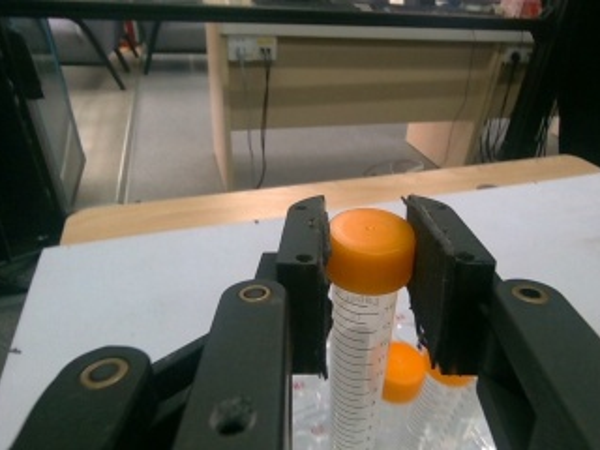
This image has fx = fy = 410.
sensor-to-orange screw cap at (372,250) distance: 0.09 m.
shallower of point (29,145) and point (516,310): Point (516,310).
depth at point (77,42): 2.96 m.
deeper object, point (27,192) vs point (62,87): Point (62,87).
